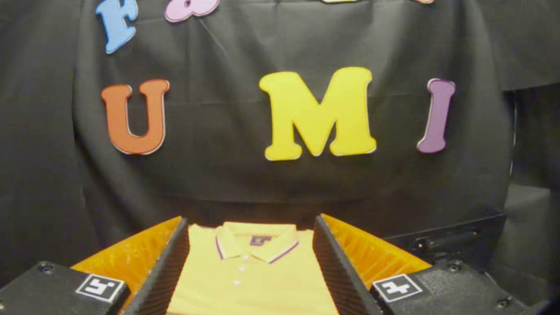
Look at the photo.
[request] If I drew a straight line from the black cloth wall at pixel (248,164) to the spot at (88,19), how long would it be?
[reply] 105.1 centimetres.
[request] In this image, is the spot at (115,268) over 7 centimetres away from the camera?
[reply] Yep.
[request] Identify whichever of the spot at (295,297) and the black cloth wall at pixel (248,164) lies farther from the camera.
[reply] The black cloth wall at pixel (248,164).
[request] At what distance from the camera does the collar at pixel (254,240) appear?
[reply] 50.0 centimetres.
